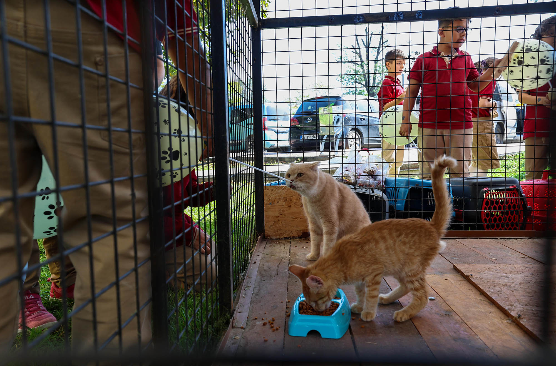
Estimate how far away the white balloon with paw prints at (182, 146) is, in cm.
125.6
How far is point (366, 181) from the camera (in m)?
3.920
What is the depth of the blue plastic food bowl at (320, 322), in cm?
181.3
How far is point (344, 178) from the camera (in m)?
4.012
